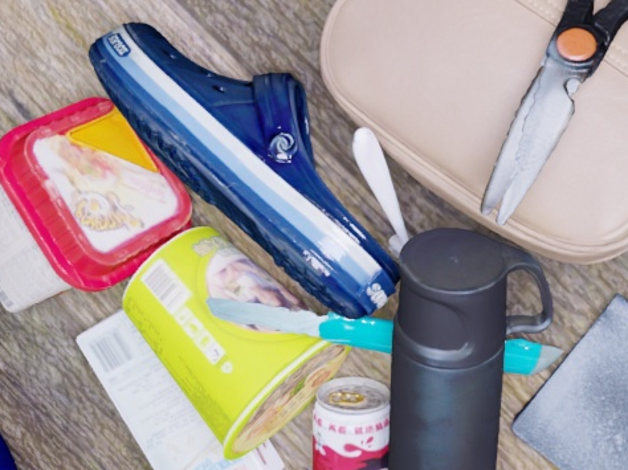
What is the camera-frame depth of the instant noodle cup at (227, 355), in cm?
78.5
